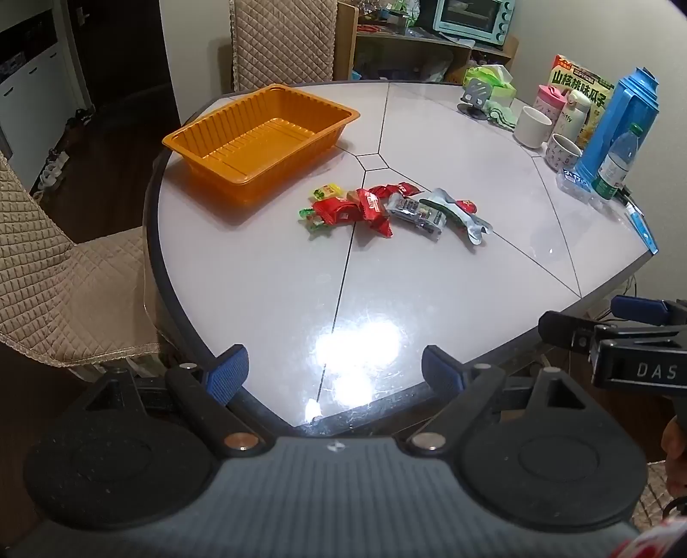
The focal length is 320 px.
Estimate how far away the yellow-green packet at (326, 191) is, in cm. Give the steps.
Actual size ≈ 4.5 cm
Opposite edges: (312, 194), (341, 189)
Size in the image = √((341 - 312)² + (194 - 189)²) = 29 px
Distance = focal length × actual size / size in the image = 320 × 4.5 / 29 = 49.7 cm
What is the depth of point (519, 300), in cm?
39.3
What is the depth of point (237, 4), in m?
0.870
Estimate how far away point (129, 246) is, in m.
0.788
